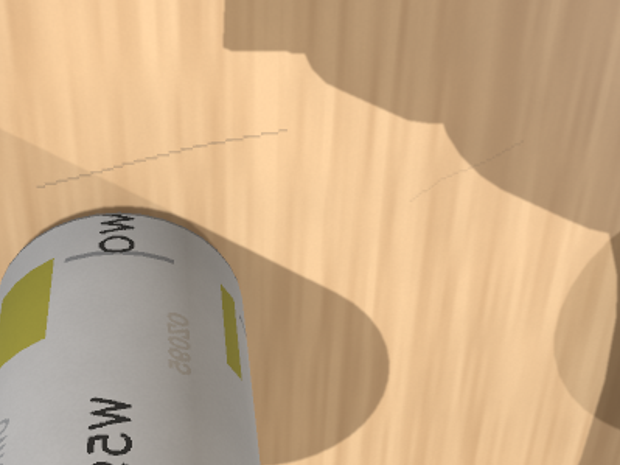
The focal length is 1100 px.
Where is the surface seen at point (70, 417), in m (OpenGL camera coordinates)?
(-0.048, -0.037, -0.219)

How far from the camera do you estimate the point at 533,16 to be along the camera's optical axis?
26.2cm

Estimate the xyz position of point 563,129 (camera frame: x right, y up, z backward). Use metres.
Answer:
(0.063, 0.026, -0.282)

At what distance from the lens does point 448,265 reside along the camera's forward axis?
304 millimetres

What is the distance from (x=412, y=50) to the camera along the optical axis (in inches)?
10.36

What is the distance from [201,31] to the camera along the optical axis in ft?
0.83

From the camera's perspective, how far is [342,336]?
1.033 ft

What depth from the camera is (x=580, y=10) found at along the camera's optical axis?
0.26 metres

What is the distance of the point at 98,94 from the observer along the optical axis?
0.851ft

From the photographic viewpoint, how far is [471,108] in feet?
0.90
